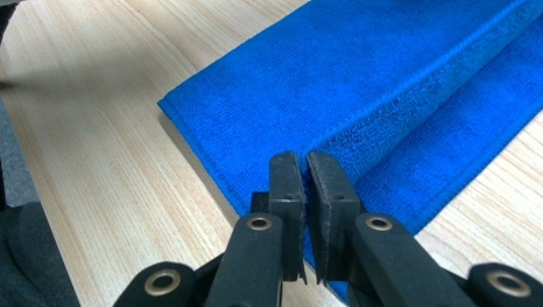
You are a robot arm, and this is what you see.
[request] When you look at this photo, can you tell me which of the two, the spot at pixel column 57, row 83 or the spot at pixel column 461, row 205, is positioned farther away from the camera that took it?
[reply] The spot at pixel column 57, row 83
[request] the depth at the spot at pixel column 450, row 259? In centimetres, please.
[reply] 12.4 cm
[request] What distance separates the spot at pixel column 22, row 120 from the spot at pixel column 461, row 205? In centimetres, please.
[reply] 26.3 cm
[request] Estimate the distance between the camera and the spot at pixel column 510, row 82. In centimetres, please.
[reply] 16.3 cm
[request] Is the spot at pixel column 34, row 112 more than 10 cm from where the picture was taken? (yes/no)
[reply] Yes
